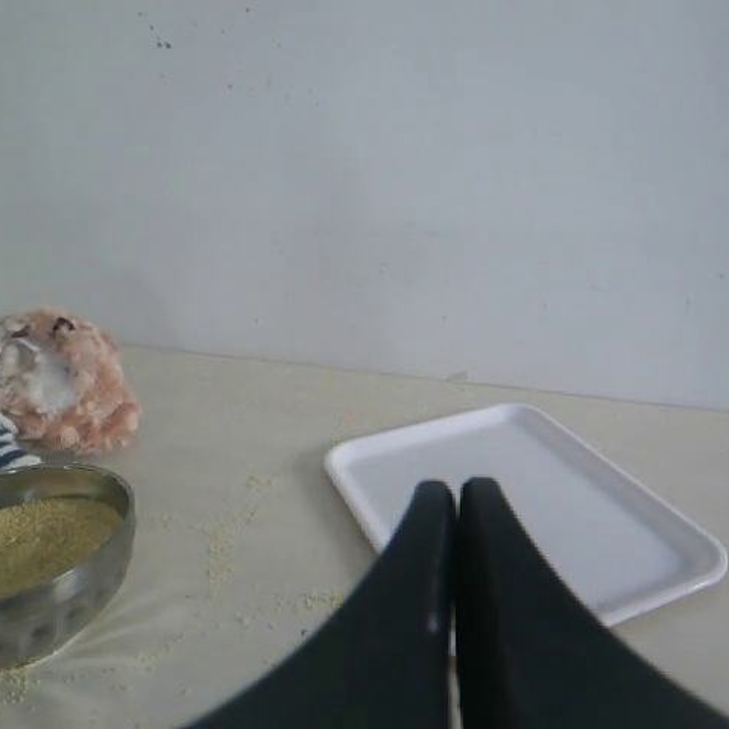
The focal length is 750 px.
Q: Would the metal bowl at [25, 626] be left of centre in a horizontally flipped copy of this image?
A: no
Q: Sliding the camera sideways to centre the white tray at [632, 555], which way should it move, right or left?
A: right
